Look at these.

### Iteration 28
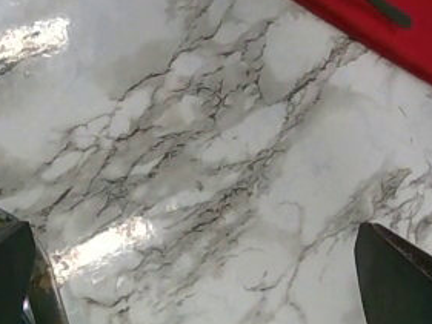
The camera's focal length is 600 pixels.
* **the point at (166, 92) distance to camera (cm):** 34.8
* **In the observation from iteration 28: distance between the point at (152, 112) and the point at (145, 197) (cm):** 4.8
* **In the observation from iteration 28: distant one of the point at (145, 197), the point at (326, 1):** point at (326, 1)

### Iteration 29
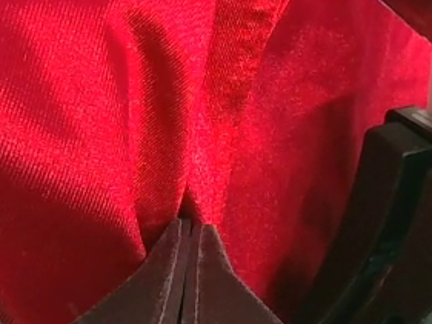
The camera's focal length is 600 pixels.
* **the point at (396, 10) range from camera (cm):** 15.2
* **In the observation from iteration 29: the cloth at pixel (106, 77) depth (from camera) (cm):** 11.6
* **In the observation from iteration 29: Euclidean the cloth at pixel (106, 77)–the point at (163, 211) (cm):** 3.5
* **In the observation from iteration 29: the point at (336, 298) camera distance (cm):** 17.0
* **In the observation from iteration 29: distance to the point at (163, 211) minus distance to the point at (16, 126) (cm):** 3.1
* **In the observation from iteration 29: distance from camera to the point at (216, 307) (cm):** 9.0
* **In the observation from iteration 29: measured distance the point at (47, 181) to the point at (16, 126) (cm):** 1.1
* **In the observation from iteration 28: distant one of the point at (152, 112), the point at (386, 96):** point at (386, 96)
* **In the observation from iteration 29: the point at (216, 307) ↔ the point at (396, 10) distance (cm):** 9.8
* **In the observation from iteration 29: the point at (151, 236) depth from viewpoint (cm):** 13.5
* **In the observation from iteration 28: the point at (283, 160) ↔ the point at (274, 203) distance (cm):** 3.0
